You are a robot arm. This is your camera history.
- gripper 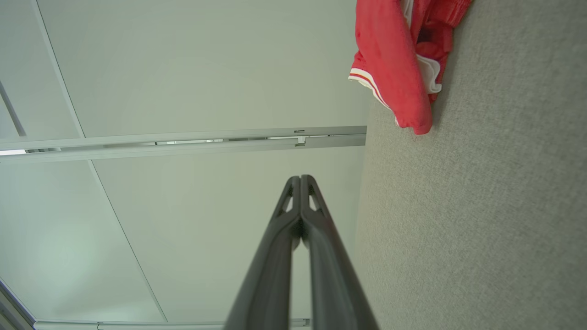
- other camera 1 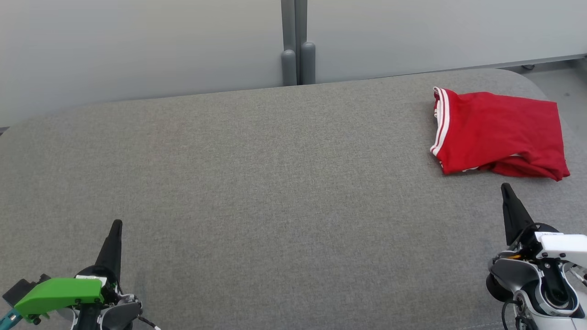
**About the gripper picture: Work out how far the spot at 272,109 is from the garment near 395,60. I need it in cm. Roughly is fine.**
32 cm

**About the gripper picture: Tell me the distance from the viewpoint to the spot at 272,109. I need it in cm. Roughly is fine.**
47 cm

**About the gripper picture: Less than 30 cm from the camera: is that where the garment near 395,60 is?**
yep

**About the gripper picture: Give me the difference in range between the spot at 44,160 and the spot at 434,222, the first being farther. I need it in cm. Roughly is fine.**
34 cm

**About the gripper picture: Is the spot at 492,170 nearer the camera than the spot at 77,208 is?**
yep

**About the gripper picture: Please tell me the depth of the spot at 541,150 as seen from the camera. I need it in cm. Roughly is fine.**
11 cm

